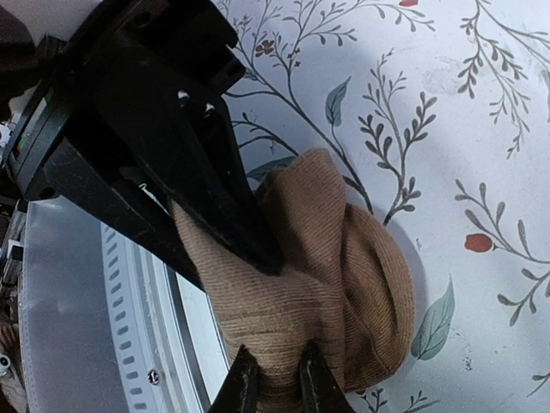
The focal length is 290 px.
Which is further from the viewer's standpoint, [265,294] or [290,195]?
[290,195]

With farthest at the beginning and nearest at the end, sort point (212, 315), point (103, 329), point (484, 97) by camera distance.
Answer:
point (103, 329), point (212, 315), point (484, 97)

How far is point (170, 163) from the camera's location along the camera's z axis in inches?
2.96

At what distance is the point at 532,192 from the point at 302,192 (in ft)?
0.29

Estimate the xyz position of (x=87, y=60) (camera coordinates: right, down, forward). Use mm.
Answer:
(-57, -43, 68)

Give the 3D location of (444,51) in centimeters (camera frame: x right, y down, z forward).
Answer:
(8.0, -7.3, 11.0)

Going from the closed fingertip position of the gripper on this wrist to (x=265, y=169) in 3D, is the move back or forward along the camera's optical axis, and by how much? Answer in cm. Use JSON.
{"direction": "forward", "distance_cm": 5.4}

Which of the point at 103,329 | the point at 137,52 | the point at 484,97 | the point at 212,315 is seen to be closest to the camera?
the point at 137,52

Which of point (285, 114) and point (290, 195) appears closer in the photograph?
point (290, 195)

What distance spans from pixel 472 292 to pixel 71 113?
0.14m

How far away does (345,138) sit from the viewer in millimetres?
128

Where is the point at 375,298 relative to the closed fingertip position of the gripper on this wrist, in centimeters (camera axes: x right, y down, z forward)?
(3.3, -2.0, 0.2)

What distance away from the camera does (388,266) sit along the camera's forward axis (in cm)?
9.6

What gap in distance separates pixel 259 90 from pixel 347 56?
55mm

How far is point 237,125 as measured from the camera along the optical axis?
16.7 centimetres

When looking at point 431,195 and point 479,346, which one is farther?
point 431,195

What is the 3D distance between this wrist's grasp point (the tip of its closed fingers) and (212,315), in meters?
0.06

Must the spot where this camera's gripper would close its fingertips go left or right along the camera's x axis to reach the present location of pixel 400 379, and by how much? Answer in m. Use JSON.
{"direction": "right", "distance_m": 0.044}

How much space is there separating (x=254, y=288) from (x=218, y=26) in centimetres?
9.2

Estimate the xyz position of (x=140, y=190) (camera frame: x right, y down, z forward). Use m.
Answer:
(-0.043, -0.004, 0.086)

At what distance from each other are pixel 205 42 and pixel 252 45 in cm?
10.0

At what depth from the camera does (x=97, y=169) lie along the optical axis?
0.08 m

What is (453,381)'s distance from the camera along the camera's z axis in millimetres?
78

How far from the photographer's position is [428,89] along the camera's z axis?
111 mm

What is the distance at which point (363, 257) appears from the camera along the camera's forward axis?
101 millimetres

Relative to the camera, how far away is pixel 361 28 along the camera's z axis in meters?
0.14

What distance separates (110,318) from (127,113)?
18.5 centimetres
